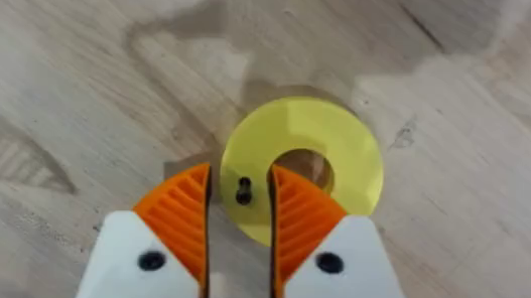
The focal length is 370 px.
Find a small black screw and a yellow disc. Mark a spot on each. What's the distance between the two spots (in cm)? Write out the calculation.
Small black screw: pixel (244, 190), depth ≈ 19.8 cm
Yellow disc: pixel (346, 140), depth ≈ 19.8 cm
Difference in the image plane ≈ 6.1 cm
Depth difference = 19.8 - 19.8 = 0.0 cm
Total distance = √(difference in the image plane² + depth difference²) = √(6.1² + 0.0²) = 6.1 cm
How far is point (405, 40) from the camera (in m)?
0.197
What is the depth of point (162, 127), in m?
0.216
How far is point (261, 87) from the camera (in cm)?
20.7
